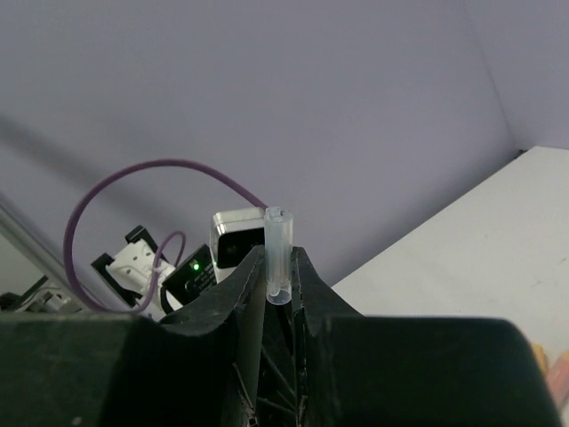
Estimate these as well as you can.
(1) Depth of the surface at <211, 310> from the viewer? Reply in plain English.
Solution: It's about 8.2 cm away.
(2) How far back from the lens is the surface at <286, 306>? Reply in plain English.
Solution: Approximately 25.0 cm.
(3) Between the surface at <296, 182> and the surface at <555, 344>, what's closest to the camera? Reply in plain English.
Solution: The surface at <555, 344> is nearer the lens.
(4) Along the viewing direction, how far away is the surface at <405, 278>? Reply in plain English.
Solution: 68.9 cm or so.
(5) What's the z-distance of the surface at <456, 99> from the camera? Reply in plain English.
Solution: That's 80.0 cm.
(6) Checking: how far is the surface at <356, 303> from my camera right now? Reply in plain English.
Solution: 70.9 cm or so.
